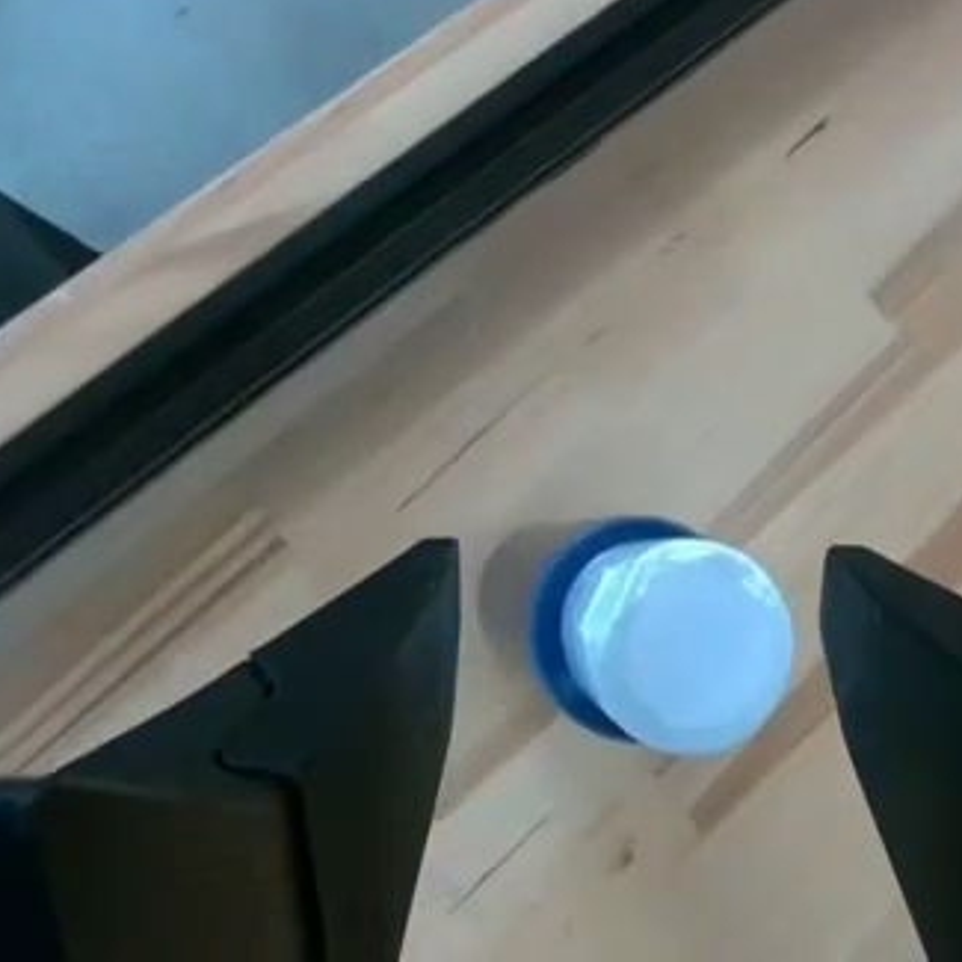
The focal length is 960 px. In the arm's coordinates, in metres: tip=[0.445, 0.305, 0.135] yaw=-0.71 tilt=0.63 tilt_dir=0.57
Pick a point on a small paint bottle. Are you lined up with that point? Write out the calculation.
Small paint bottle: pixel (676, 646)
Where the gripper would land if lowered straight down: (627, 609)
Gap right in the image ≈ 0.006 m
Gap up in the image ≈ -0.005 m
Image right, in the arm's axes = (cos(yaw), sin(yaw)) = (cos(-0.71), sin(-0.71)) = (0.758, -0.652)
Image up, in the arm's axes = (-sin(yaw), cos(yaw)) = (0.652, 0.758)
Move = gap right × image right + gap up × image up = 0.006 × (0.758, -0.652) + (-0.005) × (0.652, 0.758) = (0.001, -0.008) m
Goal = tip + move = (0.445, 0.305) + (0.001, -0.008) = (0.446, 0.297) m
Length of the move = √(0.001² + (-0.008)²) = 0.008 m
Lined up (within 0.02 m)? 0.008 < 0.02, so yes
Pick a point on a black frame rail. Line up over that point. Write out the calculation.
Black frame rail: pixel (347, 282)
Where the gripper would land if lowered straight down: (627, 609)
Gap right in the image ≈ -0.039 m
Gap up in the image ≈ 0.073 m
Image right, in the arm's axes = (cos(yaw), sin(yaw)) = (cos(-0.71), sin(-0.71)) = (0.758, -0.652)
Image up, in the arm's axes = (-sin(yaw), cos(yaw)) = (0.652, 0.758)
Move = gap right × image right + gap up × image up = -0.039 × (0.758, -0.652) + 0.073 × (0.652, 0.758) = (0.018, 0.081) m
Goal = tip + move = (0.445, 0.305) + (0.018, 0.081) = (0.463, 0.386) m
Length of the move = √(0.018² + 0.081²) = 0.083 m
Already lined up (within 0.02 m)? 0.083 ≥ 0.02, so no
